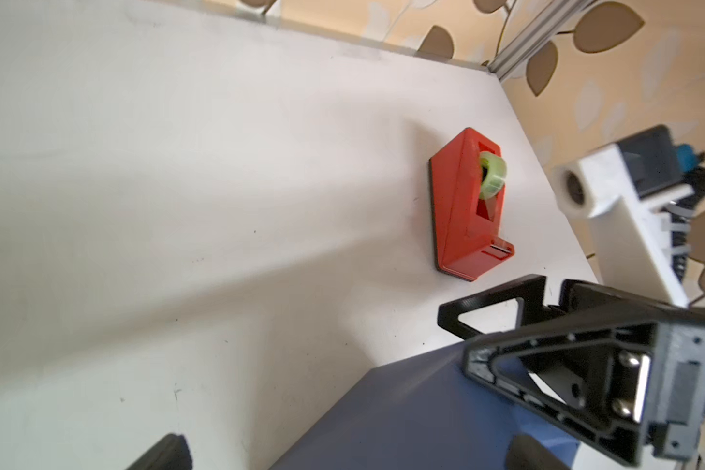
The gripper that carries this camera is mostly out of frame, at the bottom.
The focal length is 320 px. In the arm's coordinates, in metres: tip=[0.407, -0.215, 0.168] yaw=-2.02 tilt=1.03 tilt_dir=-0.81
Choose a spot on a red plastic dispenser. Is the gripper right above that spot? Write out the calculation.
Red plastic dispenser: pixel (473, 204)
Going straight down, the gripper lands at: (226, 449)
Offset right in the image ≈ 0.208 m
Offset up in the image ≈ 0.217 m
Image right, in the arm's axes = (cos(yaw), sin(yaw)) = (cos(-2.02), sin(-2.02)) = (-0.434, -0.901)
Image up, in the arm's axes = (-sin(yaw), cos(yaw)) = (0.901, -0.434)
Move = offset right × image right + offset up × image up = 0.208 × (-0.434, -0.901) + 0.217 × (0.901, -0.434) = (0.105, -0.282) m
Target = tip + move = (0.407, -0.215) + (0.105, -0.282) = (0.512, -0.497) m
Distance to move = √(0.105² + (-0.282)²) = 0.301 m
Lined up (within 0.02 m)? 0.301 ≥ 0.02, so no
